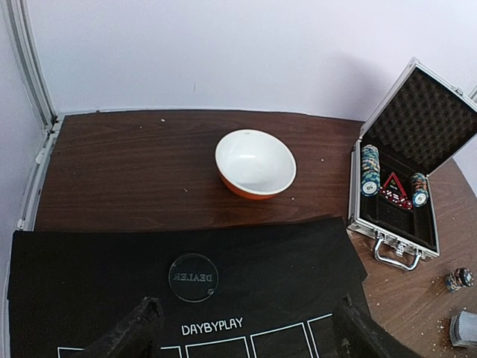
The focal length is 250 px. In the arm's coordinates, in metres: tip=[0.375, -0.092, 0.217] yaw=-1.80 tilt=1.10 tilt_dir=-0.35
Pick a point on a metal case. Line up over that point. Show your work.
Metal case: at (388, 236)
Where the gripper would land: (209, 337)
Offset right in the picture ~ 0.276 m
Offset up in the picture ~ 0.140 m
Picture right, in the arm's axes = (cos(yaw), sin(yaw)) = (cos(-1.80), sin(-1.80)) = (-0.227, -0.974)
Picture up, in the arm's axes = (-sin(yaw), cos(yaw)) = (0.974, -0.227)
Move = offset right * picture right + offset up * picture up = 0.276 * (-0.227, -0.974) + 0.140 * (0.974, -0.227) = (0.074, -0.301) m
New position = tip + move = (0.375, -0.092) + (0.074, -0.301) = (0.449, -0.393) m
Distance to move = sqrt(0.074**2 + (-0.301)**2) = 0.310 m
Lined up already (within 0.02 m)? 0.310 >= 0.02, so no
